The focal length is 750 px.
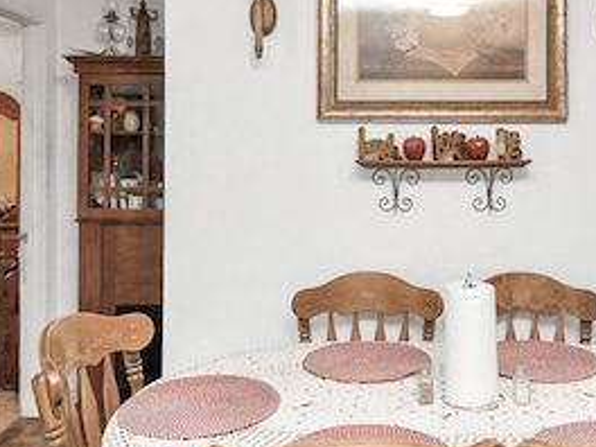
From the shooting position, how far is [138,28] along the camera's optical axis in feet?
12.7

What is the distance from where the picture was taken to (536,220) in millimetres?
2722

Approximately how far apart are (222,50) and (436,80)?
2.63 feet

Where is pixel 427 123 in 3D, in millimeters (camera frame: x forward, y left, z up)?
(2751, -488, 375)

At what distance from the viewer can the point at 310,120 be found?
2.80 meters

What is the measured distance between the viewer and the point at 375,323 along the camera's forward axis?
2.79m

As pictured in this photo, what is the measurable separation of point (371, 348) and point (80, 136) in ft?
7.43

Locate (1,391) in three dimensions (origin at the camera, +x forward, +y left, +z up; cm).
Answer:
(472, 173, -99)

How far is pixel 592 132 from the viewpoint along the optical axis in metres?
2.68

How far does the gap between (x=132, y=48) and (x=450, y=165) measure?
2101 mm

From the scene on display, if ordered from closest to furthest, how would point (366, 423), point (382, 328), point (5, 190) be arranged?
point (366, 423) < point (382, 328) < point (5, 190)

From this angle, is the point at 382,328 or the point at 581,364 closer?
the point at 581,364

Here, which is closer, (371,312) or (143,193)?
(371,312)

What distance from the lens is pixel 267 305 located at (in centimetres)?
286

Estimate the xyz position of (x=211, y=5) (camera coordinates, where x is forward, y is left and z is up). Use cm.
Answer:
(282, 31, 81)

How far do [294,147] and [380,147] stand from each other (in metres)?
0.33

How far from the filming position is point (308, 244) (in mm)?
2831

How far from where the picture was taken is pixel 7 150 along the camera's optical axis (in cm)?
712

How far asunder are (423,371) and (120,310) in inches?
89.5

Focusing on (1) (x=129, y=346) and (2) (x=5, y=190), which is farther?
(2) (x=5, y=190)

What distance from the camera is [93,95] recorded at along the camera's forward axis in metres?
3.88

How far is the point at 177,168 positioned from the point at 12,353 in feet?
7.60

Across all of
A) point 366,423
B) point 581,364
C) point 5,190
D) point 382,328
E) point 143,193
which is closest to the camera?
point 366,423
